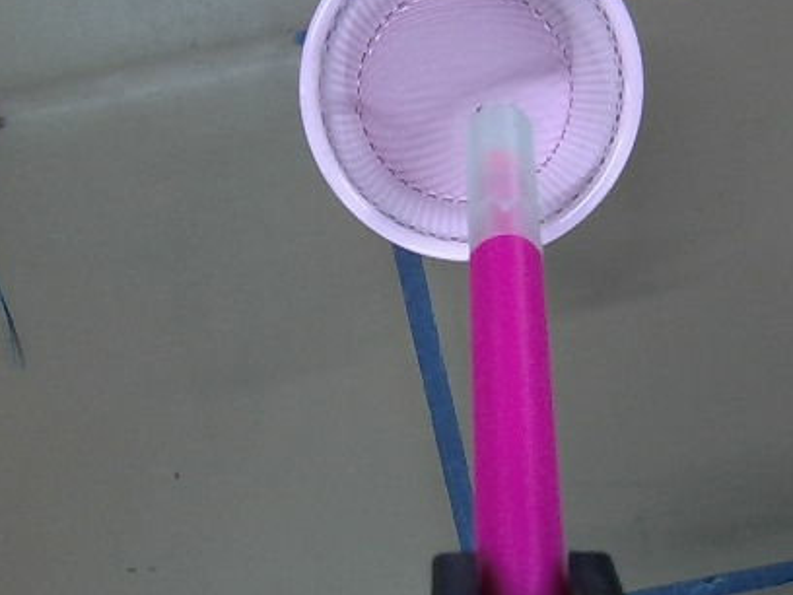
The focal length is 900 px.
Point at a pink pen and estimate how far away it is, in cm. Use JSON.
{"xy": [521, 557], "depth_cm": 15.2}
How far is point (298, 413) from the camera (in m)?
0.357
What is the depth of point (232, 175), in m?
0.338
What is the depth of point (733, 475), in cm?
36.3
